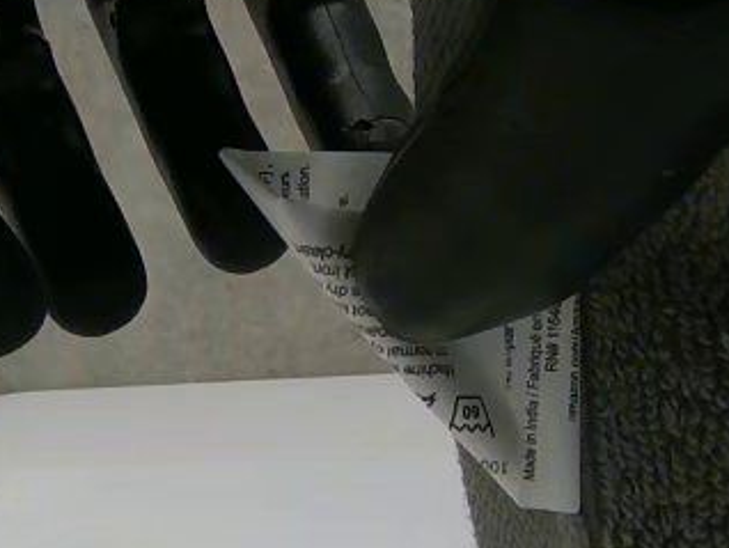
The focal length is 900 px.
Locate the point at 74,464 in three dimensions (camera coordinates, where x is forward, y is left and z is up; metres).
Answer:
(0.489, 0.164, -0.108)

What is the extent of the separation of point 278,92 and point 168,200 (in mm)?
103

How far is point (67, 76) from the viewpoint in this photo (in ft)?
1.927

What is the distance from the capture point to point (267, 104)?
1.989ft

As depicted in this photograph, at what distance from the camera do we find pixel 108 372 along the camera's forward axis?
2.036ft

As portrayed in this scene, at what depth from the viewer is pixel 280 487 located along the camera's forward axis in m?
0.459

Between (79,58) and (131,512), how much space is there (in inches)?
12.33

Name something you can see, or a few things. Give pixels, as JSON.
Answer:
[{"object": "white label", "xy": [482, 388]}]

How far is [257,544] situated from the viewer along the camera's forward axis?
40.0 centimetres

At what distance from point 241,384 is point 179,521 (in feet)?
0.678

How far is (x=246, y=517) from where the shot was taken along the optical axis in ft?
1.403

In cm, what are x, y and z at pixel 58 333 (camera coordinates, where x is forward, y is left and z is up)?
(61.3, 21.6, -4.2)

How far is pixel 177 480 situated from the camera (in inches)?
18.43

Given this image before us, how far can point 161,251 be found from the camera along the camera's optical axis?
2.014ft

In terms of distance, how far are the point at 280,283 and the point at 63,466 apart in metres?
0.207
